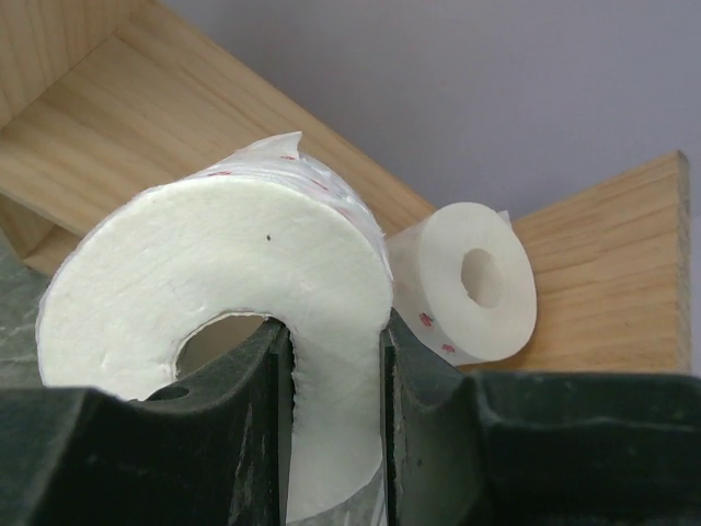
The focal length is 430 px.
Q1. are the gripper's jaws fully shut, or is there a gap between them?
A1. partly open, with a gap

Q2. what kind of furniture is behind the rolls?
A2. a light wooden shelf or frame

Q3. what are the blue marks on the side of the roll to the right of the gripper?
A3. the marks on that roll are red, not blue, and look like small printed shapes.

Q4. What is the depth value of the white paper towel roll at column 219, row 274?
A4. approximately 0.109 m

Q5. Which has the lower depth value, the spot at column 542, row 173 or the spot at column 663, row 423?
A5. the spot at column 663, row 423

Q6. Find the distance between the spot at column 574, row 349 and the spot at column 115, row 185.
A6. approximately 0.328 m

